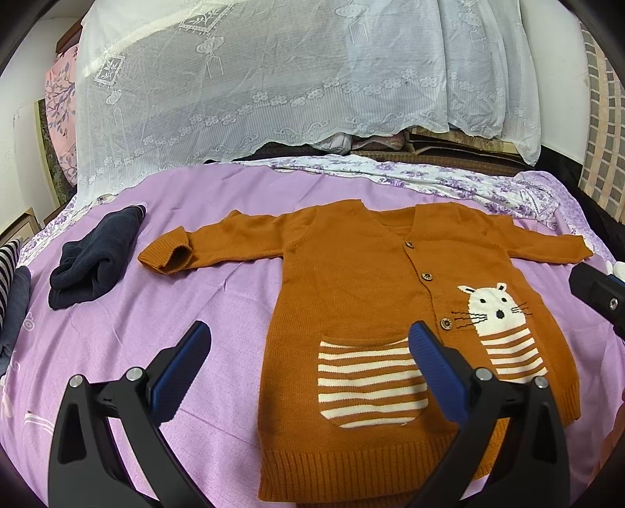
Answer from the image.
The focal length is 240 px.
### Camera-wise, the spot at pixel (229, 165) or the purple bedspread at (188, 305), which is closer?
the purple bedspread at (188, 305)

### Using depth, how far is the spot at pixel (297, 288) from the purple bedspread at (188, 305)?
approx. 125 mm

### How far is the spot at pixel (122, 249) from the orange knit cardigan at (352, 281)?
approx. 328 mm

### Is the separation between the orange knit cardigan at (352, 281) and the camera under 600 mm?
yes

